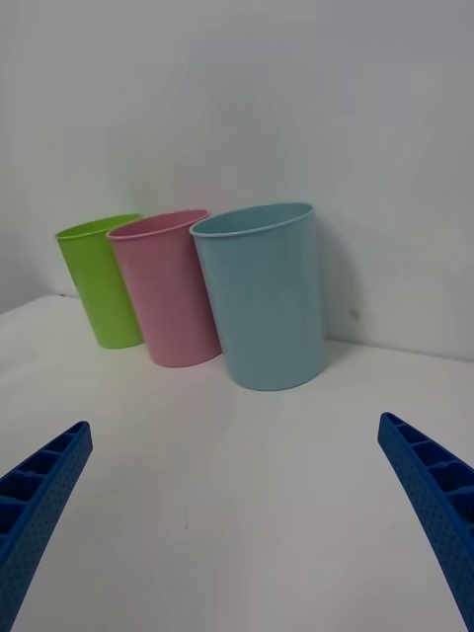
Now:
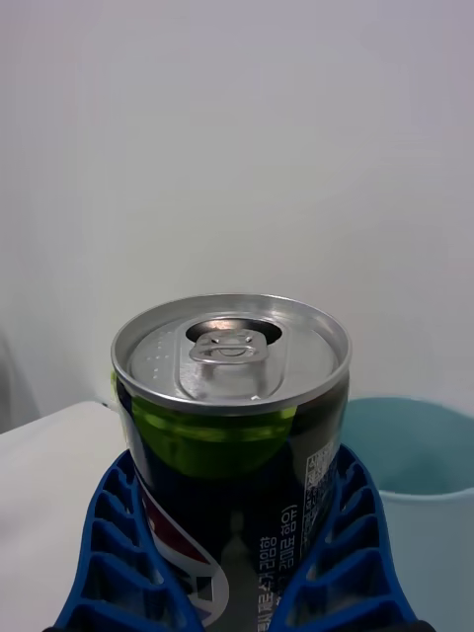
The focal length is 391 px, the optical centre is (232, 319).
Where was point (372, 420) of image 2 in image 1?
[248, 225]
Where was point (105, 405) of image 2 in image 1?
[62, 295]
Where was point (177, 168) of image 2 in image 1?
[81, 48]
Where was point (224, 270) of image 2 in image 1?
[135, 137]
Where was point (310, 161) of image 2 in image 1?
[182, 23]
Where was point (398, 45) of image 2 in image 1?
out of view
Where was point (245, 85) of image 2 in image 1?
out of view
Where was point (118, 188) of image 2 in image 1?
[34, 77]
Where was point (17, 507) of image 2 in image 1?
out of view
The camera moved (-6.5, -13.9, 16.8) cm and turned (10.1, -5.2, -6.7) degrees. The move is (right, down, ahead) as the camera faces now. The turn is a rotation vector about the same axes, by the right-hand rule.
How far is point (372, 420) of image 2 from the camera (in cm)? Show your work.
In image 1: (248, 225)
Lens distortion: small
Corrected for the turn = (248, 225) rotated by (-10.1, 5.2, 6.7) degrees = (290, 300)
Shift in y = 300 - 420 = -120 px
Pixels from centre = 300 - 319 = -19 px
Depth = (focal length * move down - pixels from centre * move ahead) / shift = (391 * (-13.9) - (-19) * 16.8) / (-120) = (-5434.9 - (-319.2)) / (-120) = -5115.7 / (-120) = 42.6 cm
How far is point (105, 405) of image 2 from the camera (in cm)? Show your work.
In image 1: (62, 295)
Lens distortion: small
Corrected for the turn = (62, 295) rotated by (-10.1, 5.2, 6.7) degrees = (102, 347)
Shift in y = 347 - 405 = -58 px
Pixels from centre = 347 - 319 = 28 px
Depth = (focal length * move down - pixels from centre * move ahead) / shift = (391 * (-13.9) - 28 * 16.8) / (-58) = (-5434.9 - 470.4) / (-58) = -5905.3 / (-58) = 101.8 cm
